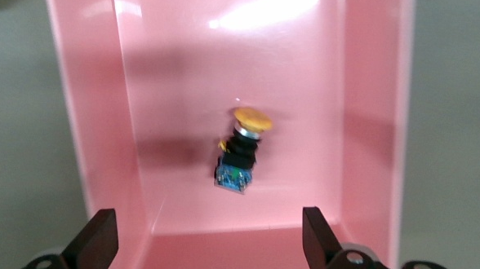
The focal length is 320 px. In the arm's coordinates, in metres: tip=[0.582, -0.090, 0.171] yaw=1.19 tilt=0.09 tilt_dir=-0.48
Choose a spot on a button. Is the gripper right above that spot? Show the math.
Button: pixel (241, 149)
Spot straight below the gripper: (220, 124)
Gap right in the picture: about 0.020 m
Gap up in the picture: about -0.019 m
Picture right, in the arm's axes = (cos(yaw), sin(yaw)) = (cos(1.19), sin(1.19)) = (0.372, 0.928)
Picture up, in the arm's axes = (-sin(yaw), cos(yaw)) = (-0.928, 0.372)
Move = gap right * picture right + gap up * picture up = 0.020 * (0.372, 0.928) + (-0.019) * (-0.928, 0.372) = (0.025, 0.011) m
Target = tip + move = (0.582, -0.090) + (0.025, 0.011) = (0.607, -0.079) m
Distance to move = sqrt(0.025^2 + 0.011^2) = 0.027 m
Lined up (within 0.02 m)? 0.027 >= 0.02, so no
